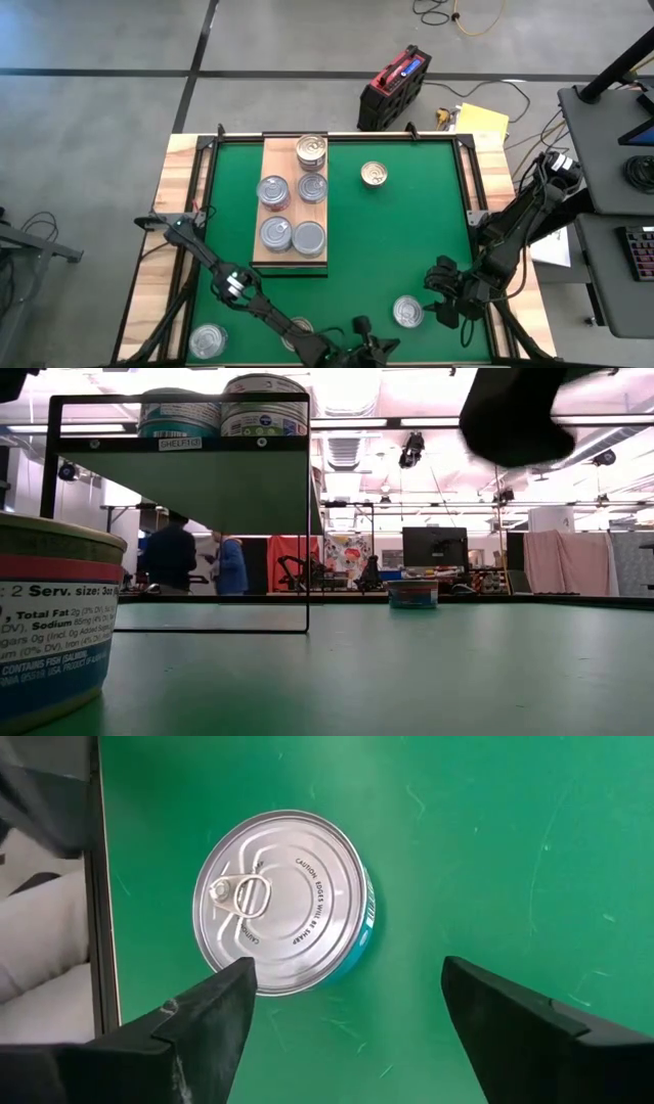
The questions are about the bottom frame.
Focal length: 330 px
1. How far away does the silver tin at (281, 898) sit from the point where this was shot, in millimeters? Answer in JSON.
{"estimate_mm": 158}
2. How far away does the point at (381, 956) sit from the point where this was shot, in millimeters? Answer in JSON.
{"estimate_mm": 167}
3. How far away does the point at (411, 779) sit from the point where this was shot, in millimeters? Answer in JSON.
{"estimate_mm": 177}
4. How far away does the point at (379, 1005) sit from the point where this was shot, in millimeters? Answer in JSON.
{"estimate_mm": 164}
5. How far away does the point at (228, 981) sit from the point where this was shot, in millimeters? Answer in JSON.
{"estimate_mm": 84}
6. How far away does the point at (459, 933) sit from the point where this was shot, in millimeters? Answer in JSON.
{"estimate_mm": 158}
